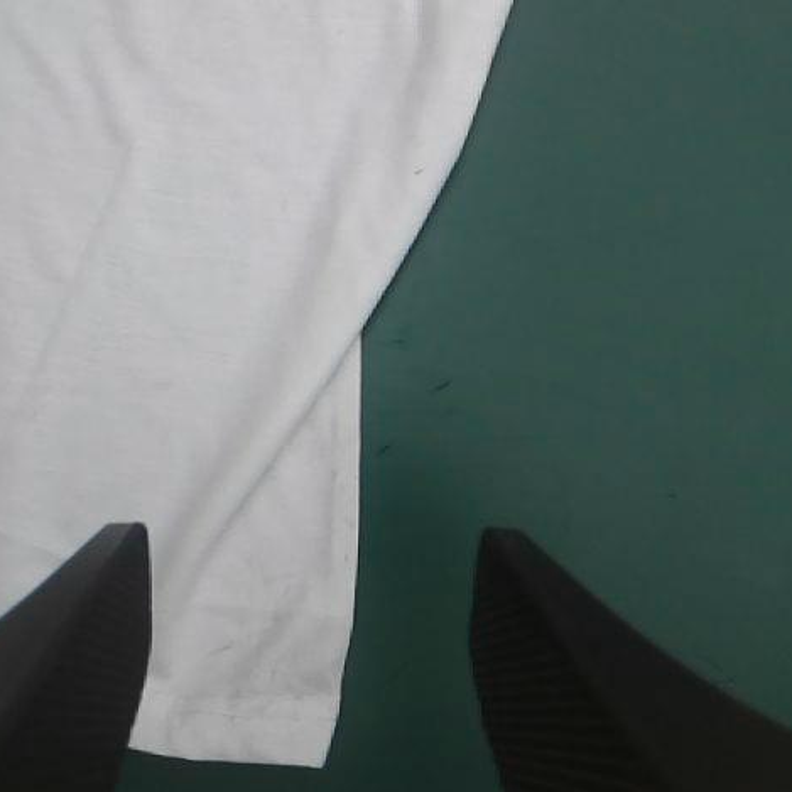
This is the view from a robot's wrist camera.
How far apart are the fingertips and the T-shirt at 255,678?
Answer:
19.7 cm
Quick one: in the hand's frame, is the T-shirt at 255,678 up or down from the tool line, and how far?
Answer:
down 13.8 cm
